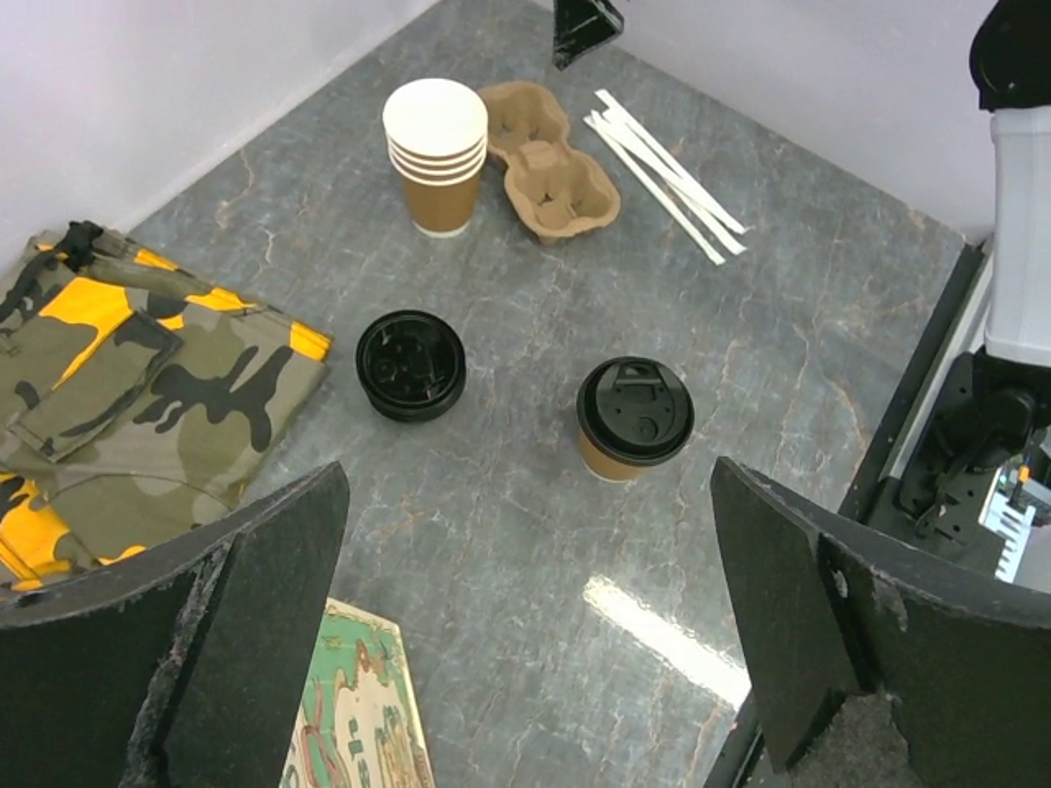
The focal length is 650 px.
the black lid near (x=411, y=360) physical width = 8.9 cm.
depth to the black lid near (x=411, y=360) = 54.9 cm.
